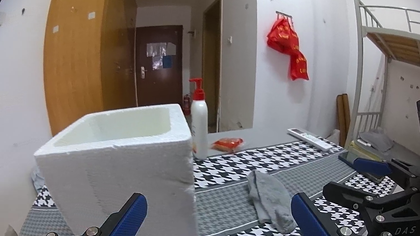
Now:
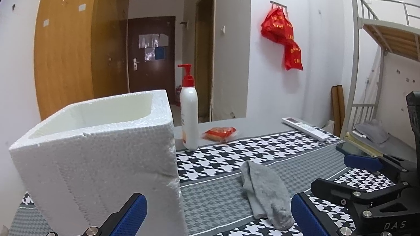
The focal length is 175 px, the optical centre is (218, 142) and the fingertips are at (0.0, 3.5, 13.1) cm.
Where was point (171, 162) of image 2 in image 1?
[190, 171]
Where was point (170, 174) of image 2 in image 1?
[187, 181]
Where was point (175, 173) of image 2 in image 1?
[192, 180]
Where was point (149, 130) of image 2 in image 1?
[173, 144]
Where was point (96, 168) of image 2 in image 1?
[123, 176]
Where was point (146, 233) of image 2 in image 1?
[162, 233]
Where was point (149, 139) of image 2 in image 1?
[172, 152]
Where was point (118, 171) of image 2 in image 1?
[143, 178]
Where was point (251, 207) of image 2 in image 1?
[257, 212]
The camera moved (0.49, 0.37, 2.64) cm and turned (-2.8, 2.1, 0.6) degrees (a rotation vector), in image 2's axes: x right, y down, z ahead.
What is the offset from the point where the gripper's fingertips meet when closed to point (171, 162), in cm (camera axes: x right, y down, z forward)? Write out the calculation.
In image 1: (190, 171)
Lens distortion: small
Without the rotation = (190, 171) rotated by (2.8, -2.1, -0.6) degrees = (184, 163)
Shift in x = 184 - 171 = 13 px
Pixels from centre = 184 - 218 = -34 px
Depth = (focal length · move right - pixels from centre · move ahead) / shift = (175 · 0.49 - (-34) · 2.64) / 13 = (85.75 - (-89.76)) / 13 = 175.51 / 13 = 13.5 cm
Right of the camera = (x - centre x) · depth / focal length = (171 - 218) · 13.5 / 175 = -3.6 cm
Down from the camera = (y - centre y) · depth / focal length = (162 - 142) · 13.5 / 175 = 1.5 cm
From the fingertips = (right, down, depth) - fingertips = (-3.6, 1.5, 13.5) - (0.0, 3.5, 13.1) = (-3.6, -2.0, 0.4) cm
Between the fingers? maybe
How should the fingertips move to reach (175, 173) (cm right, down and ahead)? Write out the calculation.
In image 1: (192, 180)
Lens distortion: small
Without the rotation = (192, 180) rotated by (2.8, -2.1, -0.6) degrees = (186, 172)
Shift in x = 186 - 175 = 11 px
Pixels from centre = 186 - 218 = -32 px
Depth = (focal length · move right - pixels from centre · move ahead) / shift = (175 · 0.49 - (-32) · 2.64) / 11 = (85.75 - (-84.48)) / 11 = 170.23 / 11 = 15.5 cm
Right of the camera = (x - centre x) · depth / focal length = (175 - 218) · 15.5 / 175 = -3.8 cm
Down from the camera = (y - centre y) · depth / focal length = (173 - 142) · 15.5 / 175 = 2.7 cm
From the fingertips = (right, down, depth) - fingertips = (-3.8, 2.7, 15.5) - (0.0, 3.5, 13.1) = (-3.8, -0.8, 2.4) cm
Between the fingers? no
